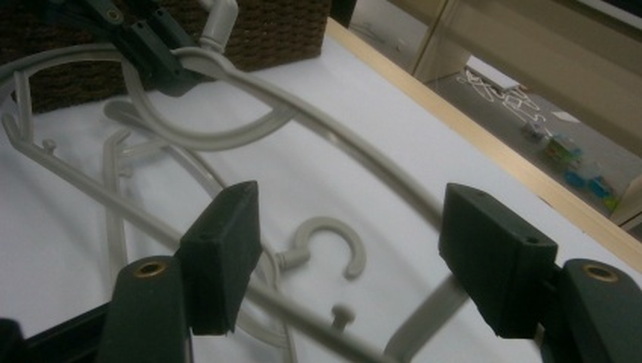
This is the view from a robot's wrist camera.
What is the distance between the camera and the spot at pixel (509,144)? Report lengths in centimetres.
The camera is 183.0 centimetres from the spot at pixel (509,144).
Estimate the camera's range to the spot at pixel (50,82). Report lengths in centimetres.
Somewhere near 30.9 centimetres.
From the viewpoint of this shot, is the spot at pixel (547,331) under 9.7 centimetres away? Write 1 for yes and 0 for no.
1
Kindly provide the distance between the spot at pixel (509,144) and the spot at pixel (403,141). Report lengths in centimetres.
Around 170.6 centimetres, point to point.
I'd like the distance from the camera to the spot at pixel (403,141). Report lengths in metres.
About 0.422 metres.
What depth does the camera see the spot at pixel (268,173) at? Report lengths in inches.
Around 13.2 inches.
